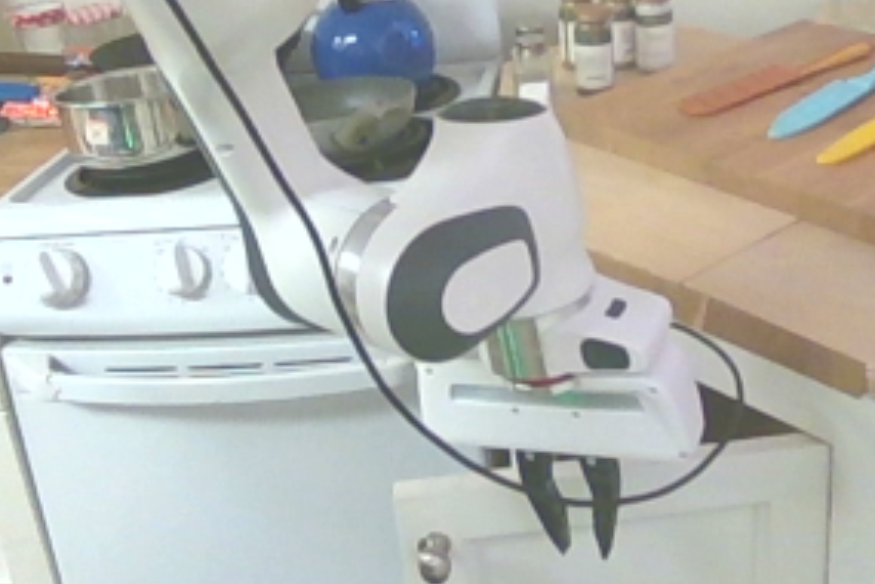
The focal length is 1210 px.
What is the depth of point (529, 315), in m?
0.76
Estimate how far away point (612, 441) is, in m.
0.81
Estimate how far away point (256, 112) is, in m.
0.70
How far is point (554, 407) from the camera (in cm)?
81.8
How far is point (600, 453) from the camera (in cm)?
82.9
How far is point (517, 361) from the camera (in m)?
0.78
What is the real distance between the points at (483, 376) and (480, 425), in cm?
4.1
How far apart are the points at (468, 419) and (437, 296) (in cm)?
20.9
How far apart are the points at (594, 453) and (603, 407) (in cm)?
4.7
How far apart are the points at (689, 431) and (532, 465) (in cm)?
13.0
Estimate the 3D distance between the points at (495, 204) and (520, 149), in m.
0.04
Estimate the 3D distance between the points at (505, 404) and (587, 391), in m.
0.06
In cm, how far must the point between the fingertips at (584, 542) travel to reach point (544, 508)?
4.3
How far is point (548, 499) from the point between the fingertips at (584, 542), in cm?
4.9
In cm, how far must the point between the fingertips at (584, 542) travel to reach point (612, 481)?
7.0
